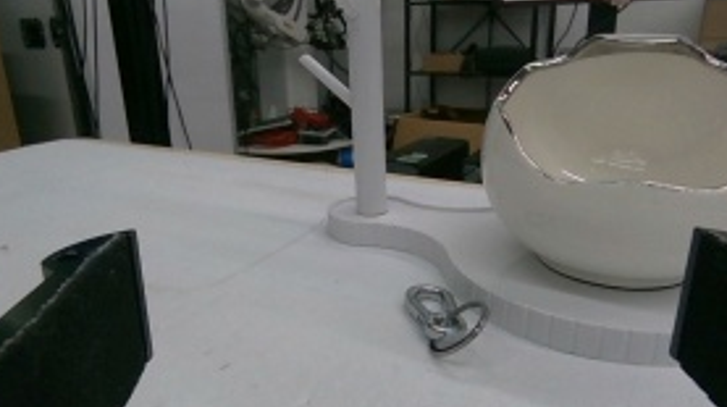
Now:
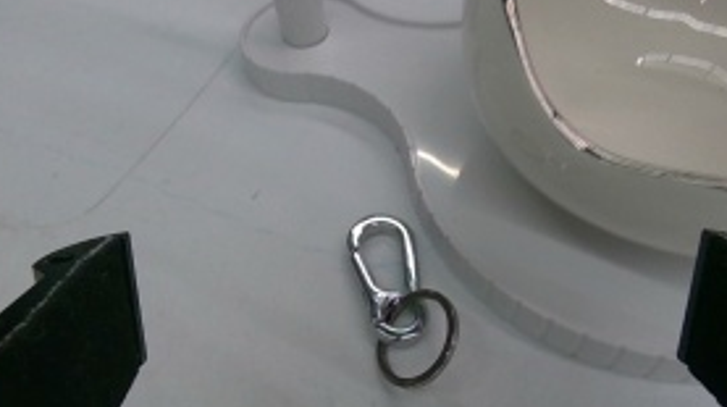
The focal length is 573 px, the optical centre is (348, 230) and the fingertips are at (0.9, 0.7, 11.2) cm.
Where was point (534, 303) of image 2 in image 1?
[540, 308]
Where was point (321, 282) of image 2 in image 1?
[385, 317]
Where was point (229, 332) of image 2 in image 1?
[318, 337]
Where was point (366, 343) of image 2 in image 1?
[421, 343]
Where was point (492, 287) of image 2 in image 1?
[509, 305]
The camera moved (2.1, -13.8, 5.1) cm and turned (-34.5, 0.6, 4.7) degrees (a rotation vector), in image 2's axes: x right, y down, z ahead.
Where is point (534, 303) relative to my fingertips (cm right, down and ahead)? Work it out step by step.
In image 1: (540, 308)
Lens distortion: small
With the camera's turn undone = (540, 308) rotated by (34.5, -0.6, -4.7) degrees = (546, -77)
Shift in y = -77 - 303 = -380 px
Pixels from centre = -77 - 230 = -307 px
Depth = (focal length × move down - pixels from centre × move ahead) / shift = (573 × (-13.8) - (-307) × 5.1) / (-380) = (-7907.4 - (-1565.7)) / (-380) = -6341.7 / (-380) = 16.7 cm
Right of the camera = (x - centre x) × depth / focal length = (534 - 348) × 16.7 / 573 = 5.4 cm
Down from the camera = (y - centre y) × depth / focal length = (303 - 230) × 16.7 / 573 = 2.1 cm
From the fingertips = (right, down, depth) - fingertips = (5.4, 2.1, 16.7) - (0.9, 0.7, 11.2) = (4.5, 1.4, 5.5) cm
Between the fingers? no
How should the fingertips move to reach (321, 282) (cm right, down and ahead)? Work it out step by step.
In image 1: (385, 317)
Lens distortion: small
With the camera's turn undone = (385, 317) rotated by (34.5, -0.6, -4.7) degrees = (374, -51)
Shift in y = -51 - 282 = -333 px
Pixels from centre = -51 - 230 = -281 px
Depth = (focal length × move down - pixels from centre × move ahead) / shift = (573 × (-13.8) - (-281) × 5.1) / (-333) = (-7907.4 - (-1433.1)) / (-333) = -6474.3 / (-333) = 19.4 cm
Right of the camera = (x - centre x) × depth / focal length = (321 - 348) × 19.4 / 573 = -0.9 cm
Down from the camera = (y - centre y) × depth / focal length = (282 - 230) × 19.4 / 573 = 1.8 cm
From the fingertips = (right, down, depth) - fingertips = (-0.9, 1.8, 19.4) - (0.9, 0.7, 11.2) = (-1.8, 1.1, 8.2) cm
Between the fingers? no
